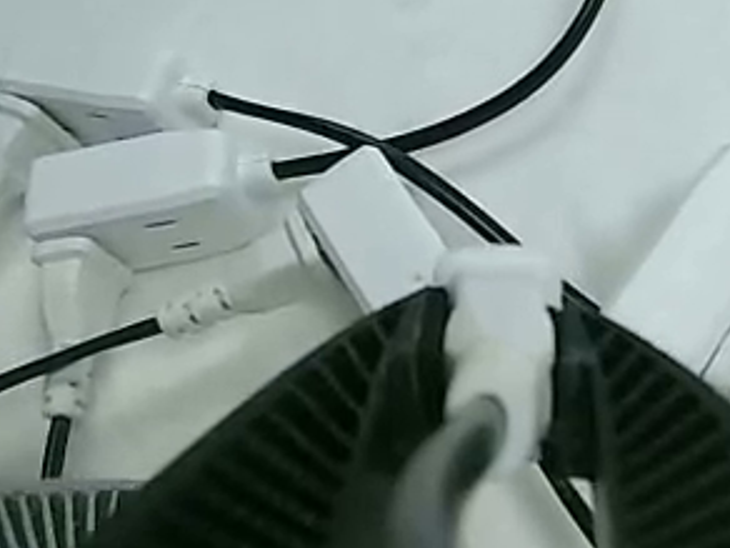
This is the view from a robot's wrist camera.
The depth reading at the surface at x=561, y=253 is 242 millimeters.
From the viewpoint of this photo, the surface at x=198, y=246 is 268 millimeters away.
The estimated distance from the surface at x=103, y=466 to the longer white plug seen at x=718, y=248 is 141 millimeters.
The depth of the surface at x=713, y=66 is 246 millimeters.
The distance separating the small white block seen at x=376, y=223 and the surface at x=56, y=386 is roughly 91 millimeters.
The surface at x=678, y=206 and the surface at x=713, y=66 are 36 millimeters apart.
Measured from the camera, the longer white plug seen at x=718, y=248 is 211 millimeters away.
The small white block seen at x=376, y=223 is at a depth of 224 millimeters.
